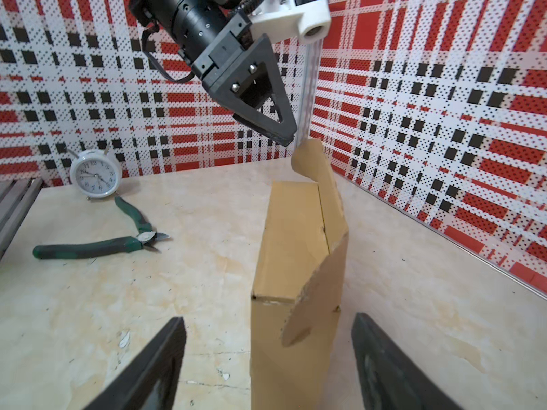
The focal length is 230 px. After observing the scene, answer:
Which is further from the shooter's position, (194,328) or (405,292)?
(405,292)

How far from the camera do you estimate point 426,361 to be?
26.6cm

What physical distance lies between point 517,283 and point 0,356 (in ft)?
2.240

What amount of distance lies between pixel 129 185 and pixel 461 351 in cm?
63.8

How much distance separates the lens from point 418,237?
0.460 m

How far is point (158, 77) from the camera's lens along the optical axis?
1.789ft

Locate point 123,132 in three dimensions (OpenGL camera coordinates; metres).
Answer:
(-0.377, 0.171, -0.561)

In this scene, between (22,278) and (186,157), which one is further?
(186,157)

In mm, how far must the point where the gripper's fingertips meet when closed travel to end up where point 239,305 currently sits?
221

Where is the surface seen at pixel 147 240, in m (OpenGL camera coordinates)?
(-0.202, -0.053, -0.361)

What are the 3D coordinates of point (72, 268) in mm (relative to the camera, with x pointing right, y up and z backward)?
(-287, -85, -319)

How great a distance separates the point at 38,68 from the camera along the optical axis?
438mm

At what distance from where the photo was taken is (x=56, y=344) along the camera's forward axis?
0.785 feet

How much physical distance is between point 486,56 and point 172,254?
611 millimetres

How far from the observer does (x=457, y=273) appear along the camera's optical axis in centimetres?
38.7

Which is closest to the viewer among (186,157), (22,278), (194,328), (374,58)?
(194,328)

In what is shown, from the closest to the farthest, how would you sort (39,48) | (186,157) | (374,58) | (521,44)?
(521,44), (39,48), (374,58), (186,157)

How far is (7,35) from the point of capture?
0.401 metres

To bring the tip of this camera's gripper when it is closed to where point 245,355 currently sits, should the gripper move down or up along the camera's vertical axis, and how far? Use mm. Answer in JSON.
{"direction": "down", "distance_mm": 104}

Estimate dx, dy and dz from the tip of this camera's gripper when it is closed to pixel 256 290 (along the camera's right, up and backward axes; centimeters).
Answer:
(-0.6, 0.3, -3.8)

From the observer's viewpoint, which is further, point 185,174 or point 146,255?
point 185,174

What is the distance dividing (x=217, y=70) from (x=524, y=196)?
0.527 meters

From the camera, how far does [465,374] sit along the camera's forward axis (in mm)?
259

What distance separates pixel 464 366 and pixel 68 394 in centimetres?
40.4

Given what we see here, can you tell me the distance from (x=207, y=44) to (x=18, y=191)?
1.773ft

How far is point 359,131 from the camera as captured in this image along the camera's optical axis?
0.652m

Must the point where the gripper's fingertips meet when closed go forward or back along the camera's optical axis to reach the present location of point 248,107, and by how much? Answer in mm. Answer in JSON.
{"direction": "forward", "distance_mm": 111}
